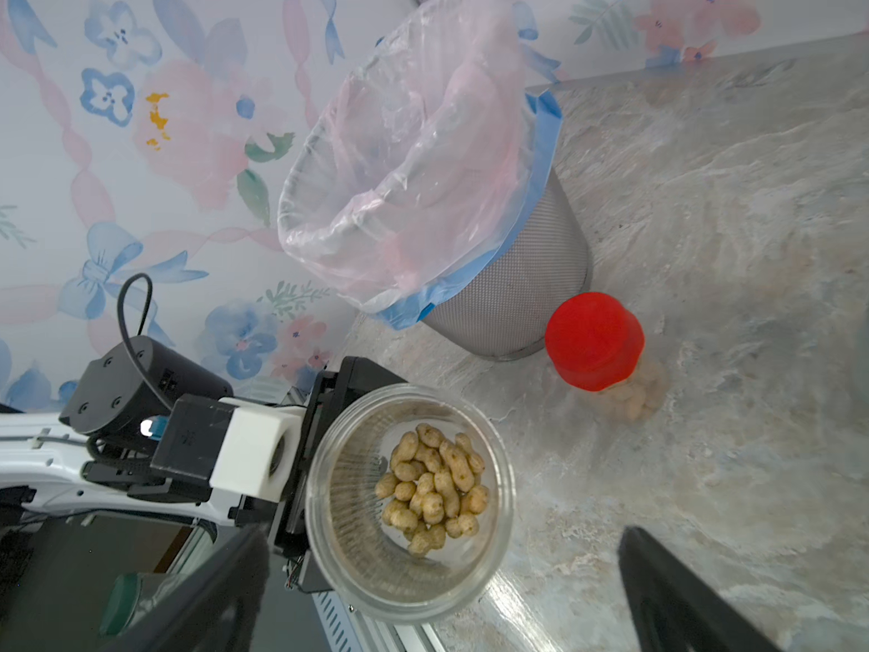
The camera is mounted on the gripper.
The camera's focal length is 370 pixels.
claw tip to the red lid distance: 22cm
